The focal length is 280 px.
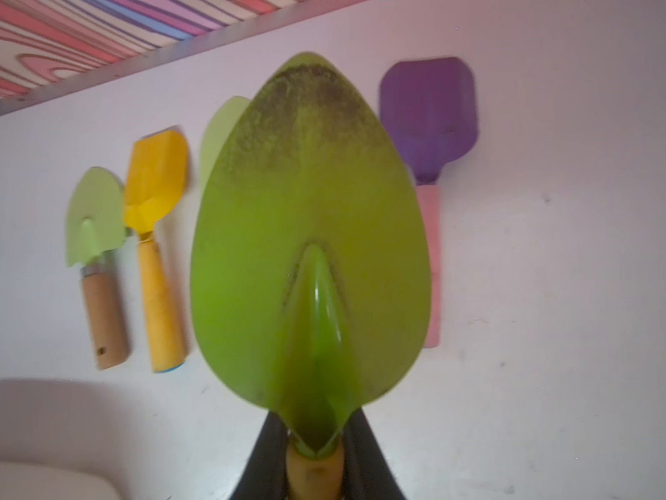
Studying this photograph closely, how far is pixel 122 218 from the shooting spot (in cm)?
25.4

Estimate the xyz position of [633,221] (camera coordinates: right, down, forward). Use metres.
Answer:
(0.195, -0.018, 0.197)

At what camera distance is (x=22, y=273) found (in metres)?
0.281

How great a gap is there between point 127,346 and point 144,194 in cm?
13.6

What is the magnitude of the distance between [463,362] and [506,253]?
0.078 metres

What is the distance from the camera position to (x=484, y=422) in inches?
7.90

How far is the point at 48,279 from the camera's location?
27.5 centimetres

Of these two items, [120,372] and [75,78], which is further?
[75,78]

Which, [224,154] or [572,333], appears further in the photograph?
[572,333]

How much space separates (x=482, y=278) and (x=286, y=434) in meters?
0.181

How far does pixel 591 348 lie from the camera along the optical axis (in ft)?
0.639

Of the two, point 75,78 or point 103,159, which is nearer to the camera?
point 103,159

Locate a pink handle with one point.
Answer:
(431,250)

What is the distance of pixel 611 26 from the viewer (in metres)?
0.210

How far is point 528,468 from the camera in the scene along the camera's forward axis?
0.638 ft

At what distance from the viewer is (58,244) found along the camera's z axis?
0.276 m

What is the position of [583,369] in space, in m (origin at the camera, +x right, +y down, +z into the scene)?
(0.162, 0.072, 0.195)

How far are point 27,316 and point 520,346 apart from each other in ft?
1.511

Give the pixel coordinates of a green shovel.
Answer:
[308,217]
